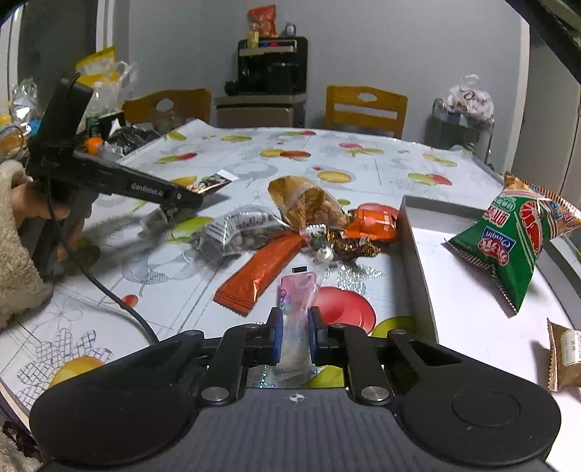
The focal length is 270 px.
> Give me the depth of the surface at (74, 175). A rough figure will do.
147 mm
> Now find how far the surface at (447, 345) is from the surface at (420, 88). A rough figure will do.
1541 mm
> How far is the surface at (165, 76) from where the picture was taken? A rough figure will do.
1158 mm
> Camera-to-surface at (82, 224) range? A rough figure will do.
192 mm
> What's the range from the camera to the surface at (183, 329)? A rough figure will do.
172 mm
> Looking at this photo, what's the depth of the surface at (420, 88)? A rough figure will do.
1202 mm
> What's the straight distance from the surface at (165, 76) over to the surface at (82, 224)? A rough figure will do.
1455 mm
